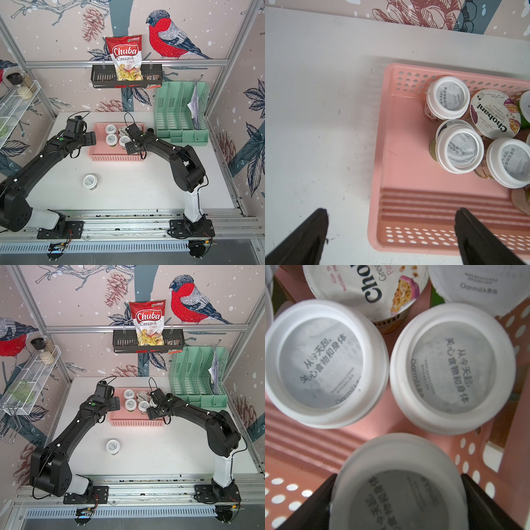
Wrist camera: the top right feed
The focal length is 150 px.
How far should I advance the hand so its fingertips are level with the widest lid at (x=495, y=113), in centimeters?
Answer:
The widest lid at (x=495, y=113): 19 cm.
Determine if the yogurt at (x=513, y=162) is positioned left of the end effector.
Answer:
no
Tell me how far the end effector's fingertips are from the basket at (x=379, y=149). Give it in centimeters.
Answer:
Close to 12 cm.
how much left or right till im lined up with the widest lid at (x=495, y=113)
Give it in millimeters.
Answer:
Best guess: 189 mm to the right.
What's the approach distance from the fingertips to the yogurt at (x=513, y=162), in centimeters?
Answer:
12 cm from the fingertips.
